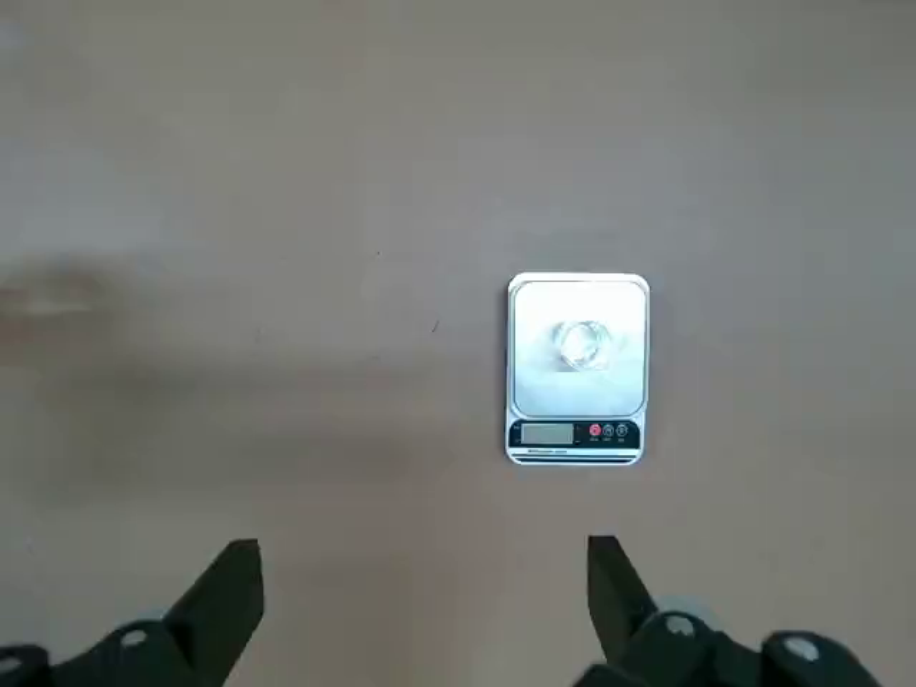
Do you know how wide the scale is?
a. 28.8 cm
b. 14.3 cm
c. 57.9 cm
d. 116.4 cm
b.
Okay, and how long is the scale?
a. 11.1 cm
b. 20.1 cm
b.
